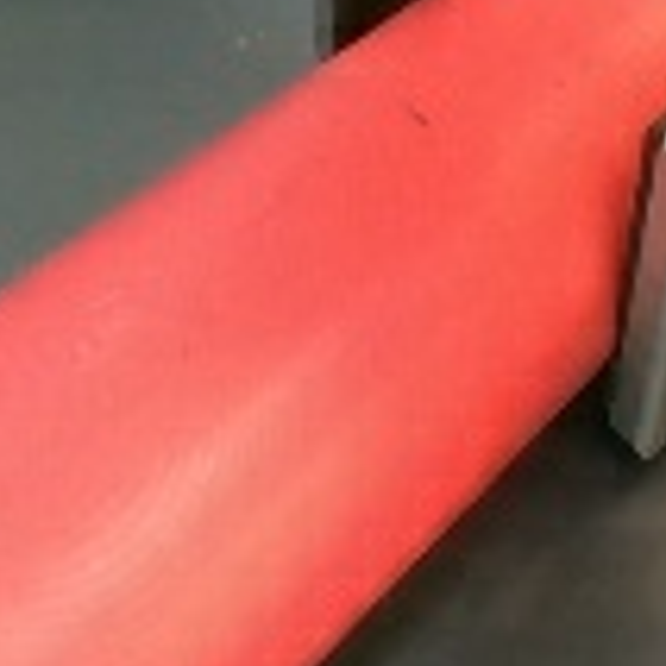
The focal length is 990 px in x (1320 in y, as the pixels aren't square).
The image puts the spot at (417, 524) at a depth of 123 millimeters.
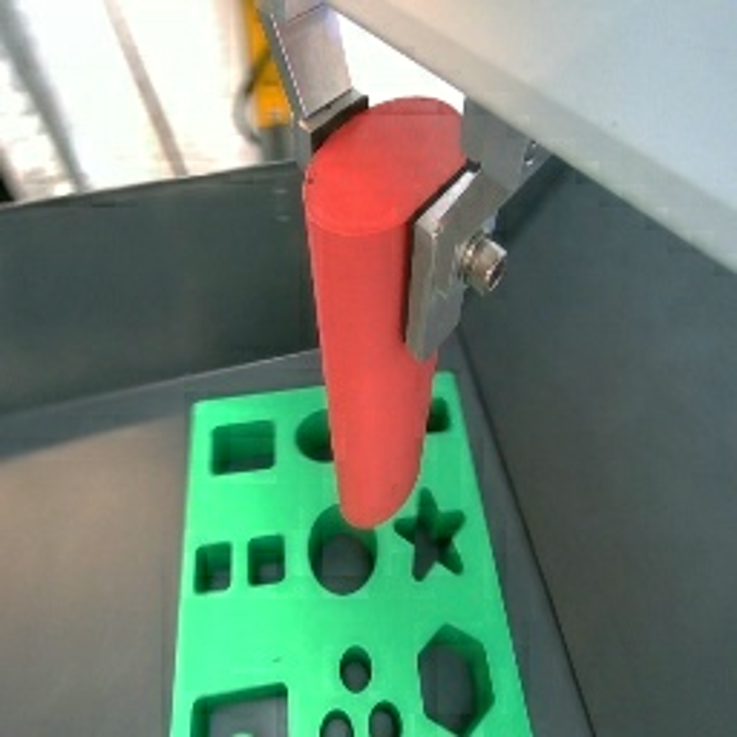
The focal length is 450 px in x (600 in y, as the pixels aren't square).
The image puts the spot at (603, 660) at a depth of 331 millimeters.
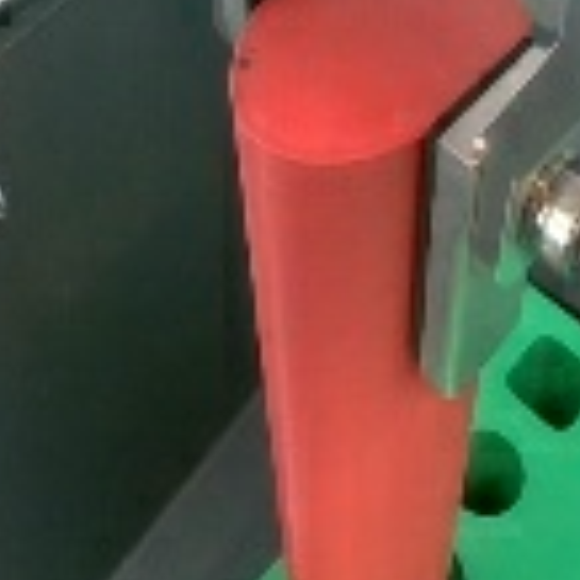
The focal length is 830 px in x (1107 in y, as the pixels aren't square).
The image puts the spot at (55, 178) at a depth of 273 millimeters.
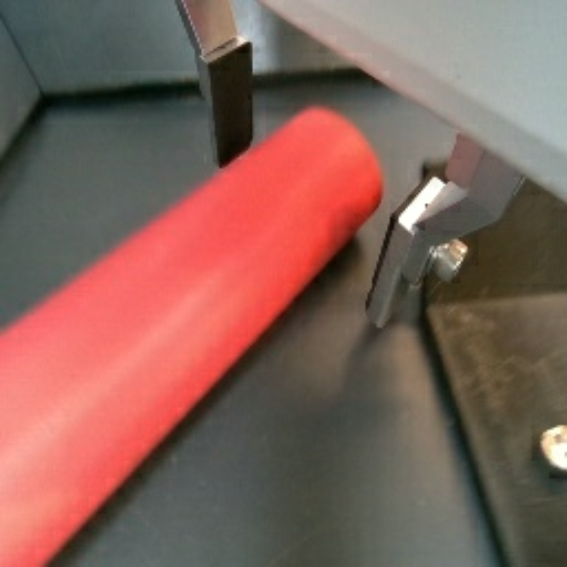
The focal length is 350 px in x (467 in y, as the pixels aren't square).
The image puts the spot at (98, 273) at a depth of 102 millimeters.
